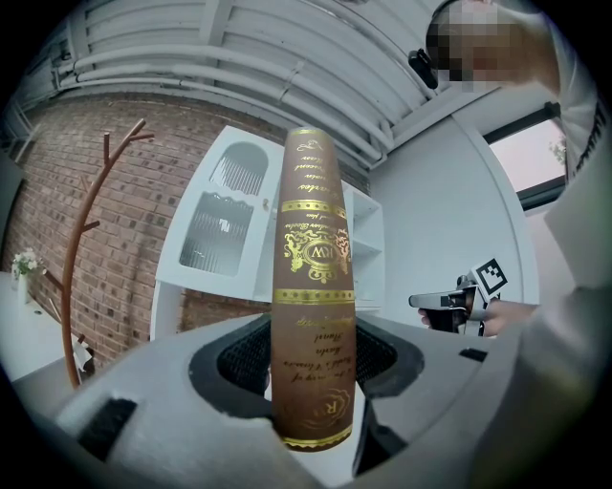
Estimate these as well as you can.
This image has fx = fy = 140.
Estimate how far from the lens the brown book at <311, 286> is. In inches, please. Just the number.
2.8

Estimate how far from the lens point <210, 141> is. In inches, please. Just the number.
28.9

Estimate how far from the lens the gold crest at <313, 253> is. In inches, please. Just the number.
3.0

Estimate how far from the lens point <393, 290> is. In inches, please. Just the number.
38.9

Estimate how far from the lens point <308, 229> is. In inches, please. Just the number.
3.1

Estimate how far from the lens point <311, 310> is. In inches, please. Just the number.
2.6

